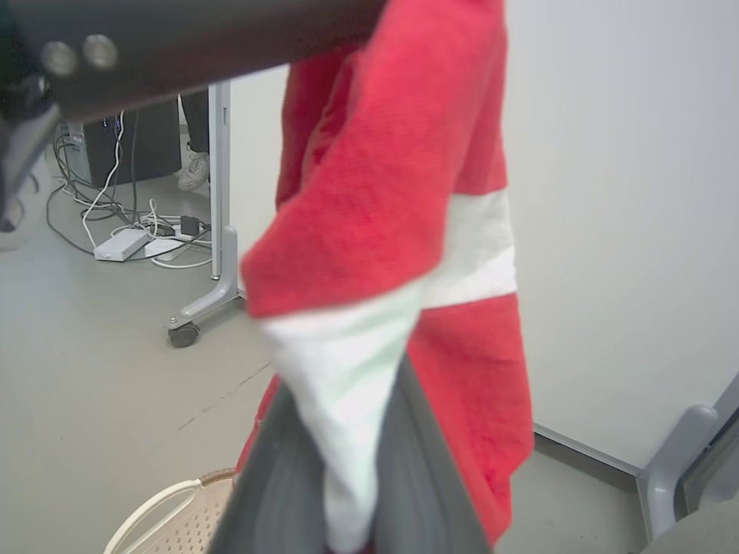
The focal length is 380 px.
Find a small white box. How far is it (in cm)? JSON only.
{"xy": [115, 251], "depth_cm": 116.7}
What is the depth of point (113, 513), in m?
0.529
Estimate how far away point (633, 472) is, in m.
0.637
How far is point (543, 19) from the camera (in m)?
0.489
